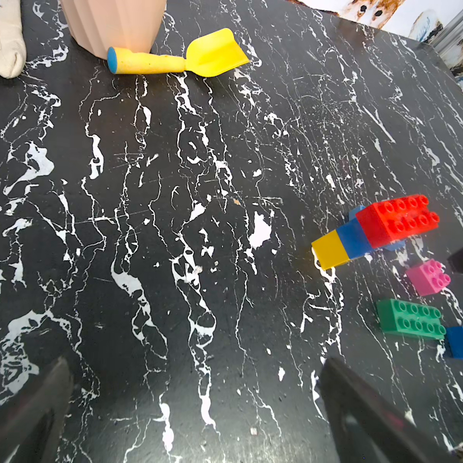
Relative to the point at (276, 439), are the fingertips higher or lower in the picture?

higher

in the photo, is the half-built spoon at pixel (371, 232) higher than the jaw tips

yes

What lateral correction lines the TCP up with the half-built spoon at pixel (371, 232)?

right 14.7 cm

